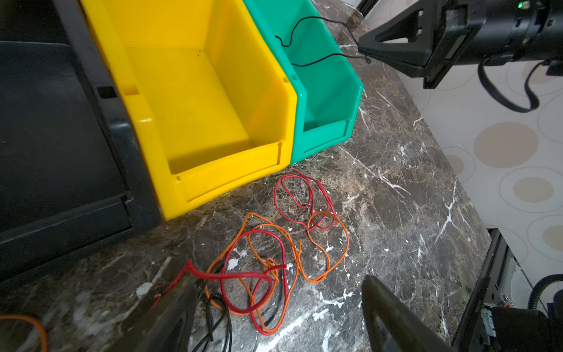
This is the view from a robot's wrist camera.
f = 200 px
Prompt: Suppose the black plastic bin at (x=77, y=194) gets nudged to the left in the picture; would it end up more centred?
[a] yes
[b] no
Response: [b] no

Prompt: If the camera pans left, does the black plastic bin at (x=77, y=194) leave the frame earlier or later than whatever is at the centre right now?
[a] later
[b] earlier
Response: [a] later

